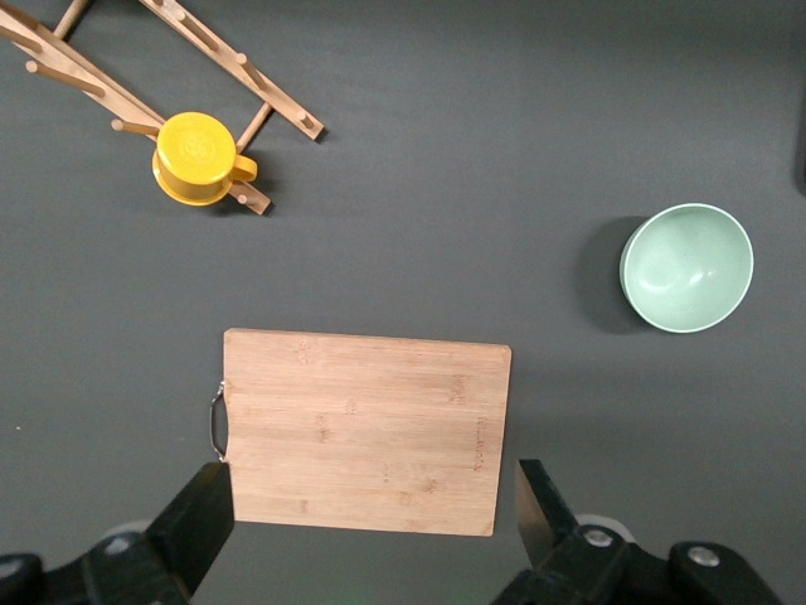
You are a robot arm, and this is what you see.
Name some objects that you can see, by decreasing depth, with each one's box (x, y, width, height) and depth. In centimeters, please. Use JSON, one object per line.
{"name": "wooden cutting board", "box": [224, 329, 287, 207], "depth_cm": 57.6}
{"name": "light green bowl", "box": [620, 204, 133, 129], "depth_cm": 54.8}
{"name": "wooden mug rack", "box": [0, 0, 324, 214], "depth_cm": 46.3}
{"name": "yellow mug", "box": [152, 112, 106, 95], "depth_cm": 43.9}

